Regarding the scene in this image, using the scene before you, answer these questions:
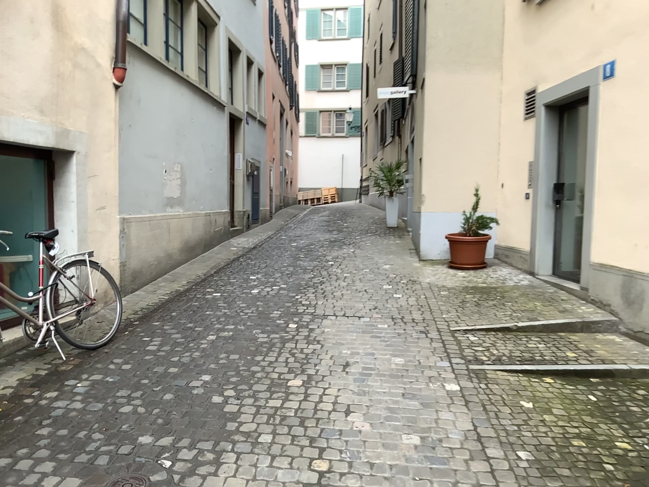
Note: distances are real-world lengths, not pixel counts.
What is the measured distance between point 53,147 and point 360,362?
293 cm

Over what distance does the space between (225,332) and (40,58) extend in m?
2.58

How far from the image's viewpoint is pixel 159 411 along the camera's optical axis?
3102 mm

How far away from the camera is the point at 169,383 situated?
349cm

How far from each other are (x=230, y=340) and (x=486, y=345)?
2.05 meters

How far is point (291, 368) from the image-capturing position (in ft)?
12.3

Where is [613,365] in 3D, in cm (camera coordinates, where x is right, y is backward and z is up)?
(212, -389, -88)

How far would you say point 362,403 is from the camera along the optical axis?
3.21 meters

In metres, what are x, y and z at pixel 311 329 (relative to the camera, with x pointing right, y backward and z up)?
(-0.06, -4.62, -0.74)

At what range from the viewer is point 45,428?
2857 millimetres

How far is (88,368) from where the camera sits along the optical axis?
373 centimetres

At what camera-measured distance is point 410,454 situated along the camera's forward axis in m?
2.67

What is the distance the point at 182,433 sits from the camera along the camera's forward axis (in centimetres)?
285

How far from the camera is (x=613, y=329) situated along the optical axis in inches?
187

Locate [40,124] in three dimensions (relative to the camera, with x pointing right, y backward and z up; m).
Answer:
(-2.13, -4.13, 0.91)

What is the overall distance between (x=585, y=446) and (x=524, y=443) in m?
0.32

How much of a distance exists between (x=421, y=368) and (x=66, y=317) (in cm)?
260
